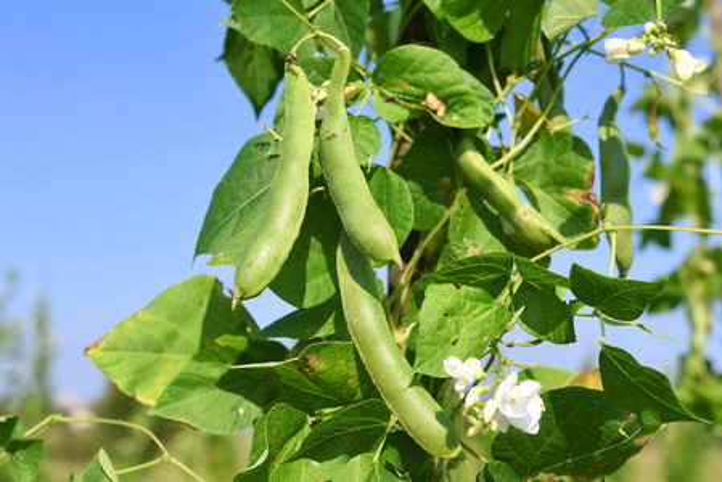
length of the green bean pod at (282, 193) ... 10.8 centimetres.
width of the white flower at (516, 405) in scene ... 2.7 centimetres.
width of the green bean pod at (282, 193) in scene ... 1.8 centimetres.
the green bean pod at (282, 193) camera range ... 47.9 centimetres.
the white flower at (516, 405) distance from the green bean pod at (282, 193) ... 14.8 centimetres.
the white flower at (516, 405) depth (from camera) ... 47.0 centimetres.
